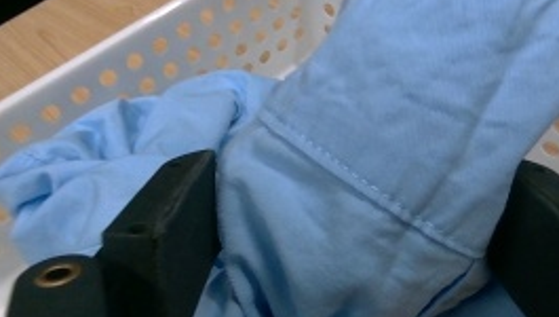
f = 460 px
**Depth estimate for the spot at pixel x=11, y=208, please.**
Roughly 165mm

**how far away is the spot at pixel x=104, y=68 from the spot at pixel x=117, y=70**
Roughly 6mm

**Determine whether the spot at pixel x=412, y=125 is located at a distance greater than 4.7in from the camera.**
No

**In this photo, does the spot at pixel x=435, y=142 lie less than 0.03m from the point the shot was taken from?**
No

